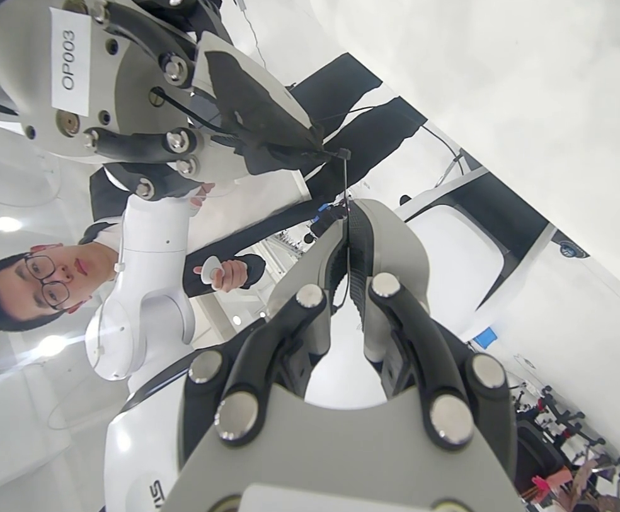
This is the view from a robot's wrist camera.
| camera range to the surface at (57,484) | 452 cm. |
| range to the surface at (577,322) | 175 cm. |
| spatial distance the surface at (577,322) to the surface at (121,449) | 244 cm. |
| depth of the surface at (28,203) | 480 cm. |
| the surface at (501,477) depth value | 5 cm. |
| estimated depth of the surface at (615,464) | 275 cm. |
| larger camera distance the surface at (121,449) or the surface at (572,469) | The surface at (572,469). |
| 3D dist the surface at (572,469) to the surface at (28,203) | 780 cm. |
